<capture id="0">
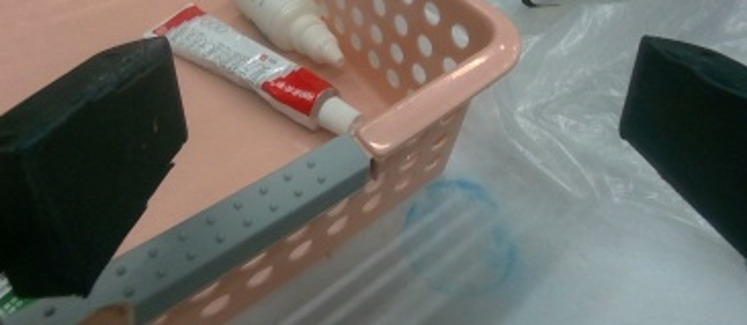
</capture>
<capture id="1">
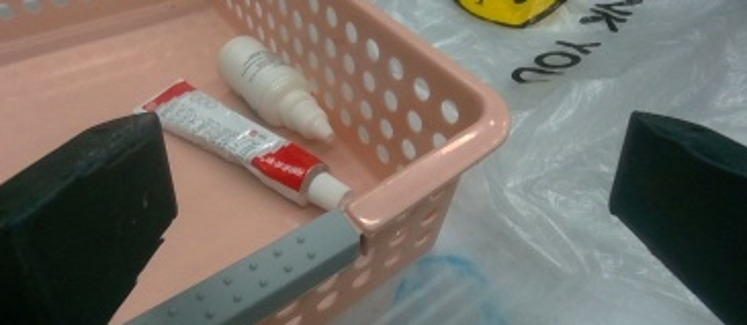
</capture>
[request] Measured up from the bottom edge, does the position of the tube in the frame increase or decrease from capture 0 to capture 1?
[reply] Decrease.
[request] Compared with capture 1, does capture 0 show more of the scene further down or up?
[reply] Down.
